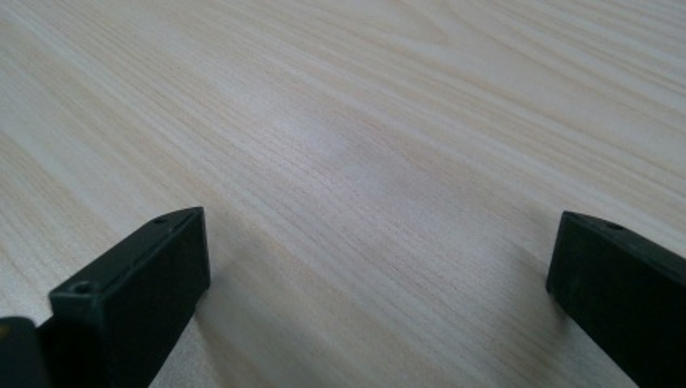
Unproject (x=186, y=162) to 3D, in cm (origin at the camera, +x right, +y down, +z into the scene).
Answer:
(-5.1, -1.0, 11.5)

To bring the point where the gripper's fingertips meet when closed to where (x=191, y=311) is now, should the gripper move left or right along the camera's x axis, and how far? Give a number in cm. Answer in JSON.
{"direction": "left", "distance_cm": 4.2}

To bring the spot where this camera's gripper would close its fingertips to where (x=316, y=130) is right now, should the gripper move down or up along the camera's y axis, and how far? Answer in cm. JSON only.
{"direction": "up", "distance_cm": 2.8}

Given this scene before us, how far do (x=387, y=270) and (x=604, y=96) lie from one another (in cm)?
10.5

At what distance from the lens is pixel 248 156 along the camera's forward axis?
11.6 cm

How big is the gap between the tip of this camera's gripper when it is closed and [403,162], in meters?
0.020

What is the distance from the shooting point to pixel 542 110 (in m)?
0.125

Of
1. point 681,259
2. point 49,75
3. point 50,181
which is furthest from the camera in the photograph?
point 49,75

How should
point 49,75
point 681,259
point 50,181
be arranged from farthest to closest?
1. point 49,75
2. point 50,181
3. point 681,259

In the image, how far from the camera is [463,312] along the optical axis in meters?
0.094

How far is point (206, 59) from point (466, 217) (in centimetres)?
11.2

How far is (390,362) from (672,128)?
12.6 cm

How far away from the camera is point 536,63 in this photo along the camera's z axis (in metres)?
0.135

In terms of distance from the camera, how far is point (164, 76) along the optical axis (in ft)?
0.432

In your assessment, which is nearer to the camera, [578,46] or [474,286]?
[474,286]

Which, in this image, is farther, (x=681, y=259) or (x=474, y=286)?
(x=474, y=286)

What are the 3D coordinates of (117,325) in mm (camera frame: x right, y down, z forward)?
(-34, 20, 52)

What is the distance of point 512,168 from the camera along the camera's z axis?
0.114 metres

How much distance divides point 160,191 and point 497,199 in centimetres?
10.6

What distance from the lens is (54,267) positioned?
0.328 ft

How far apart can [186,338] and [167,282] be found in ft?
0.115

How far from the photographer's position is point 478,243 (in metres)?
0.103

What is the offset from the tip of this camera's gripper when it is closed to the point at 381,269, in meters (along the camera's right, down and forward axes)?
(0.002, 0.015, -0.013)

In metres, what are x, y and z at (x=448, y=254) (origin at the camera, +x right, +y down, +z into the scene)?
(0.031, 0.018, 0.102)

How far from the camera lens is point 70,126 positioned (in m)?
0.122

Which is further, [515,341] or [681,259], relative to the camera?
[515,341]

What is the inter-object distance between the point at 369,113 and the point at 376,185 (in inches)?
1.12
